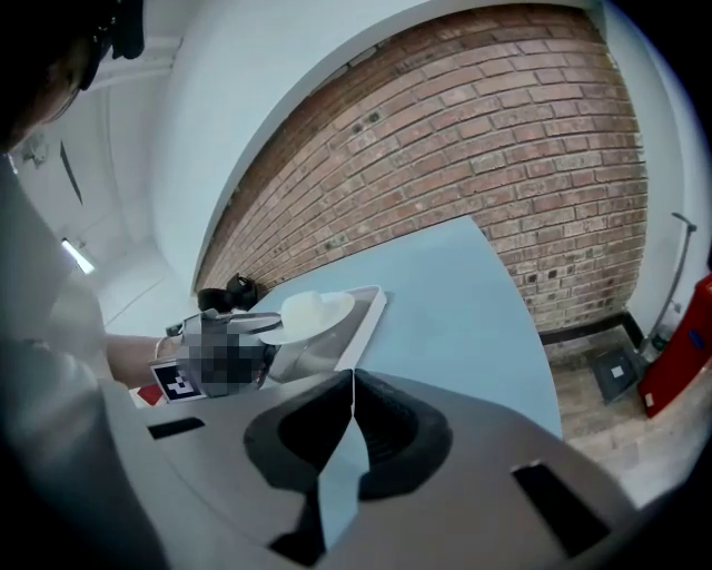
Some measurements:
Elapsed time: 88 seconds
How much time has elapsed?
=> 88 seconds
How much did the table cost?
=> I can't tell the table's price from the photo.
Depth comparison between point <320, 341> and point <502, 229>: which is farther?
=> point <502, 229>
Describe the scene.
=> A light blue table stands by a red brick wall, seen through a wide fisheye lens with dark gripper jaws in the foreground. On the table is a white tray with a pale, hat-shaped object at it, next to another gripper-like device with a black-and-white marker. A person in light clothing is at the left, and a red object stands on the floor at the right.
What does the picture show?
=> It shows a gripper's view of a person working at a light blue table with a white tray, beside a brick wall.
